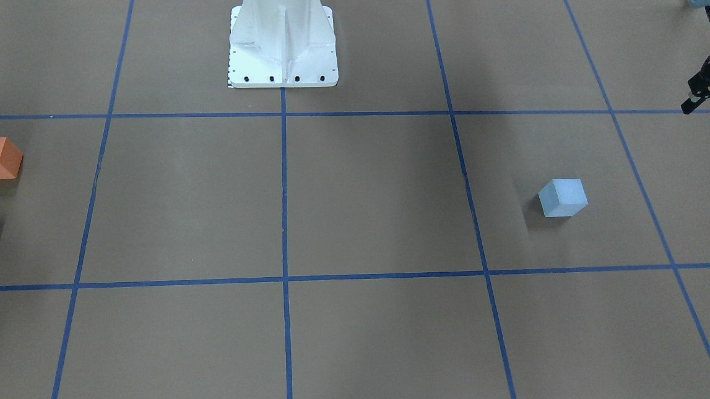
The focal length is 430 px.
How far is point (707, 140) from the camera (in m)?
1.02
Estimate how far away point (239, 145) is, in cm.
95.7
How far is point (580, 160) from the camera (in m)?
0.98
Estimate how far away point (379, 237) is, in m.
0.88
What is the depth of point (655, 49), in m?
1.14
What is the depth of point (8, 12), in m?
1.08
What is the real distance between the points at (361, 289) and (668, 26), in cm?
117.8
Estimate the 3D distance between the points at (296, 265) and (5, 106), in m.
0.76
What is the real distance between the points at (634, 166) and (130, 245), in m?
1.12
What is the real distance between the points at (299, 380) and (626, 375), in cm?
60.0
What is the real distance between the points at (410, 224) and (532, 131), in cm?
40.5
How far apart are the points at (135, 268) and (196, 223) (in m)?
0.15
